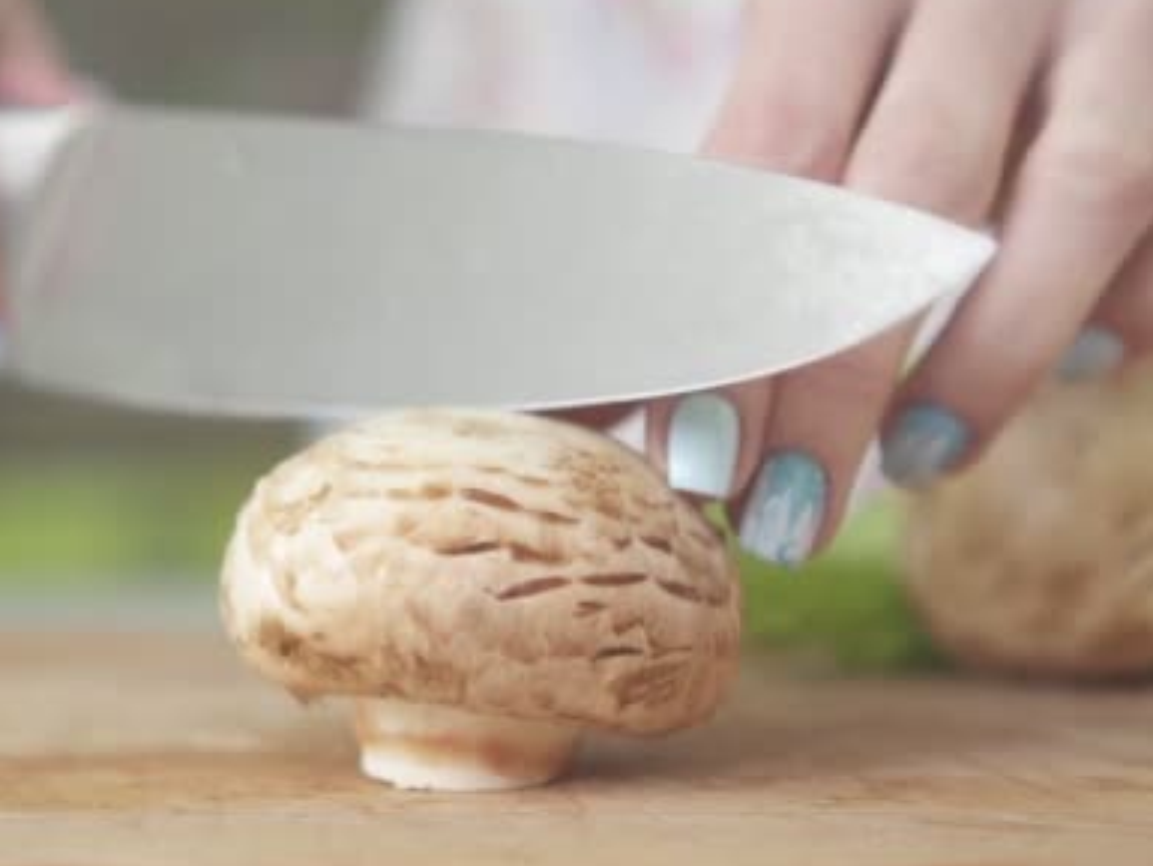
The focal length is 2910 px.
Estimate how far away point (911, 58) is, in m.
0.416
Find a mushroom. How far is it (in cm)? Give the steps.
Pixel: (480, 591)
Opposite edges: (229, 561), (738, 627)
Span in pixels = sqrt((738 - 229)^2 + (627 - 561)^2) = 513 px
True span ≈ 6.5 cm
Distance = focal length * true span / span in pixels = 2910 * 6.5 / 513 = 36.9 cm
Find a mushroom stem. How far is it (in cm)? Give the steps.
Pixel: (459, 747)
Opposite edges: (360, 738), (570, 756)
Span in pixels = sqrt((570 - 360)^2 + (756 - 738)^2) = 211 px
True span ≈ 2.8 cm
Distance = focal length * true span / span in pixels = 2910 * 2.8 / 211 = 38.6 cm
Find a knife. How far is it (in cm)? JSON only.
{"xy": [420, 265], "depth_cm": 45.7}
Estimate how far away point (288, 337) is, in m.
0.482
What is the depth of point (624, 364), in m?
0.421
